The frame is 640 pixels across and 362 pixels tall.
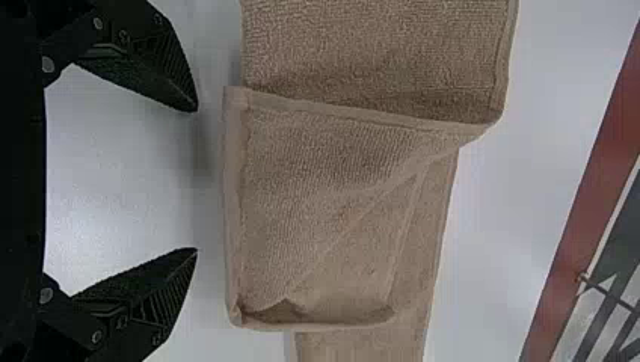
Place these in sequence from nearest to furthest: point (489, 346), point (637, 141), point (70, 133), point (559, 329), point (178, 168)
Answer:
point (70, 133)
point (178, 168)
point (489, 346)
point (637, 141)
point (559, 329)

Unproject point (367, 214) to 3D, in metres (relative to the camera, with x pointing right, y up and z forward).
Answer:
(0.039, -0.029, 0.272)

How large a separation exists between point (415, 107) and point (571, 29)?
0.181m

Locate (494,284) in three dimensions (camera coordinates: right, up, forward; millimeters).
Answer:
(233, -140, 434)

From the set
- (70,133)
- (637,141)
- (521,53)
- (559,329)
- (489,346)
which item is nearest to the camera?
(70,133)

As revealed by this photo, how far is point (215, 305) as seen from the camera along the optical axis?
0.256m

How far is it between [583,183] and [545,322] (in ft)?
5.018

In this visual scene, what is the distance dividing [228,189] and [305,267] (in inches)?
3.33

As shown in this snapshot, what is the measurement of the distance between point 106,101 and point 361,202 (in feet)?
0.551

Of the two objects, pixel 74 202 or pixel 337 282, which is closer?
pixel 74 202

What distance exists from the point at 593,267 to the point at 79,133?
371.5 centimetres

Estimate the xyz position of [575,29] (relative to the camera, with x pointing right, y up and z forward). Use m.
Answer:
(0.227, 0.133, 0.287)

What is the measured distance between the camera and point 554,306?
2.839 m

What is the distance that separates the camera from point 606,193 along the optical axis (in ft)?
7.585

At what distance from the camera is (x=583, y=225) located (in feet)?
7.809

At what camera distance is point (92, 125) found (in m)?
0.170

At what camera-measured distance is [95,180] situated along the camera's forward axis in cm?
18.1

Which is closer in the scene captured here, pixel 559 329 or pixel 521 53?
pixel 521 53

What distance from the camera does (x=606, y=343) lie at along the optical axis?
12.851 ft

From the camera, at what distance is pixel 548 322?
115.60 inches

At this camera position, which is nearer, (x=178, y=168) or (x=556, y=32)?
(x=178, y=168)

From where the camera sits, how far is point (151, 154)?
0.188 metres

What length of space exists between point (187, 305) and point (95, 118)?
149 mm
